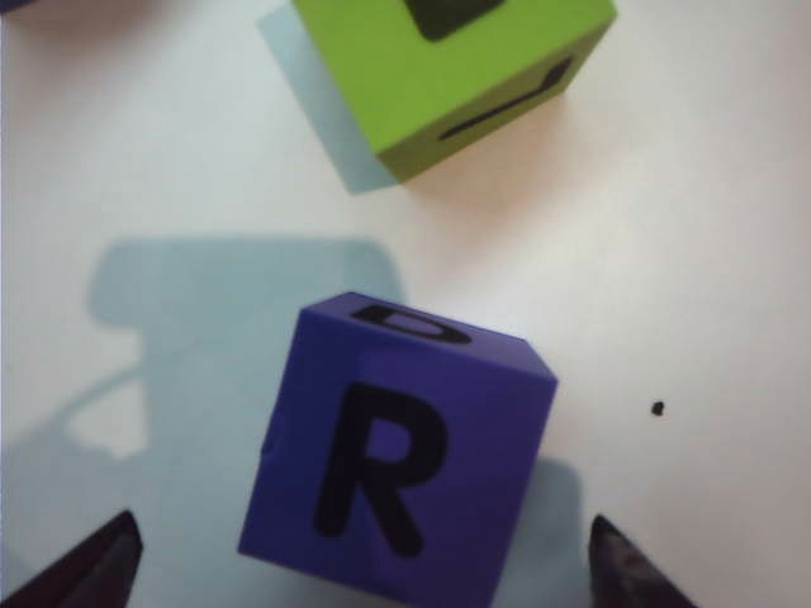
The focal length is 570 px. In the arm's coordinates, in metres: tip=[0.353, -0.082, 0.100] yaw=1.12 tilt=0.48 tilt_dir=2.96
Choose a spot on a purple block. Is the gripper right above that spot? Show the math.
Purple block: at (399, 449)
Going straight down, the gripper lands at: (383, 491)
Gap right in the picture ≈ 0.003 m
Gap up in the picture ≈ 0.009 m
Picture right, in the arm's axes = (cos(yaw), sin(yaw)) = (cos(1.12), sin(1.12)) = (0.436, 0.900)
Picture up, in the arm's axes = (-sin(yaw), cos(yaw)) = (-0.900, 0.436)
Move = gap right × picture right + gap up × picture up = 0.003 × (0.436, 0.900) + 0.009 × (-0.900, 0.436) = (-0.007, 0.007) m
New position = tip + move = (0.353, -0.082) + (-0.007, 0.007) = (0.346, -0.075) m
Length of the move = √((-0.007)² + 0.007²) = 0.010 m
Lined up (within 0.02 m)? 0.010 < 0.02, so yes
